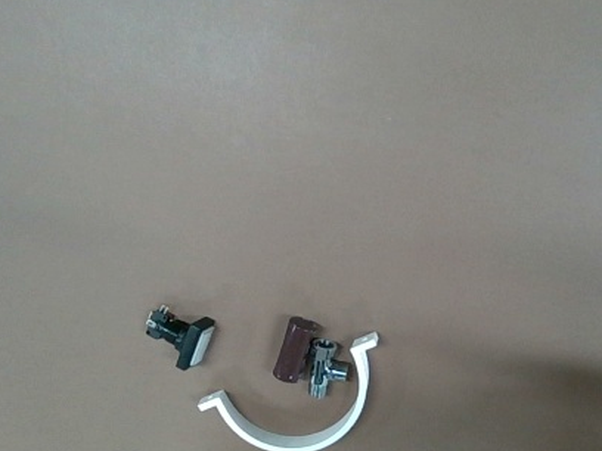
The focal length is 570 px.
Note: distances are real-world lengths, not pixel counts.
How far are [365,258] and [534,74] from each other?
0.229m

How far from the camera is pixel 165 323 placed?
58.6 cm

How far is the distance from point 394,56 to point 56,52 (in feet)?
1.054

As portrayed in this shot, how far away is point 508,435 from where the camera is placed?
1.835ft

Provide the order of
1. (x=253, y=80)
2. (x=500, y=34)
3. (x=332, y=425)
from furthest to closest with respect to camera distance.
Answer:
(x=332, y=425)
(x=253, y=80)
(x=500, y=34)

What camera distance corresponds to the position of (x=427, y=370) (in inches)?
22.17

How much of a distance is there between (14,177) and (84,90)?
0.118m

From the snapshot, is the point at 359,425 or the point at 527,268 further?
the point at 359,425

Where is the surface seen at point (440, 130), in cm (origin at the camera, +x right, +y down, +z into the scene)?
(12.9, -8.8, 52.9)

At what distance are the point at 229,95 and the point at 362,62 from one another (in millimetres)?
128

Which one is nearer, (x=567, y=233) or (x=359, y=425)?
(x=567, y=233)

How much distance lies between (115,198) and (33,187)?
0.087 metres

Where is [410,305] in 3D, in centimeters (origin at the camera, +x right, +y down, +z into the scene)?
(10.9, 8.0, 55.7)

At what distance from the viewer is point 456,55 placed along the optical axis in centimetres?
51.7

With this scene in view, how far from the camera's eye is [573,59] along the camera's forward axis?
19.74 inches

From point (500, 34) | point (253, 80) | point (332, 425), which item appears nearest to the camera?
point (500, 34)

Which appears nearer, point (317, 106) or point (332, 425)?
point (317, 106)

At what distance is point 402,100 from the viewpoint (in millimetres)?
531

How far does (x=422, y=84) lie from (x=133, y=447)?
19.24 inches

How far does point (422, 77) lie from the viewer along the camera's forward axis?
0.525m

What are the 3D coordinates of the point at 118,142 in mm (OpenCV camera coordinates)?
(-176, -80, 581)

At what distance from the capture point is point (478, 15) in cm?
51.0

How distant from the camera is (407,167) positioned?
0.539m
